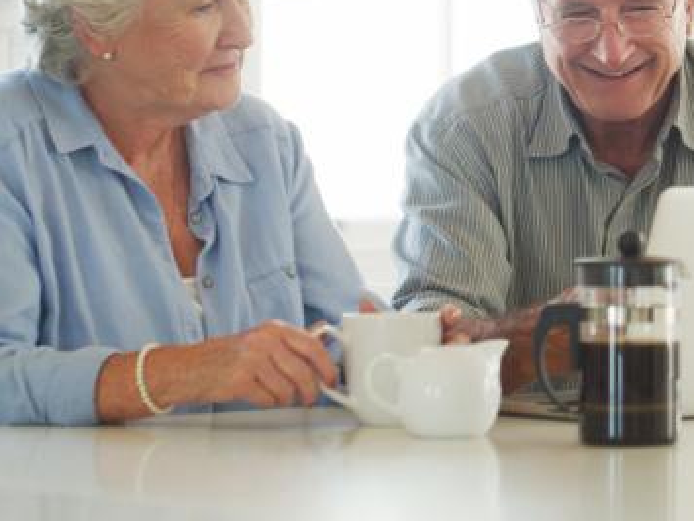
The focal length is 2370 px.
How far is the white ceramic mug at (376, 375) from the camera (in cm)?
238.5
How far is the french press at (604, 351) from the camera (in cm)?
219.7
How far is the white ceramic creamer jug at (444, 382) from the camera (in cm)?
229.1
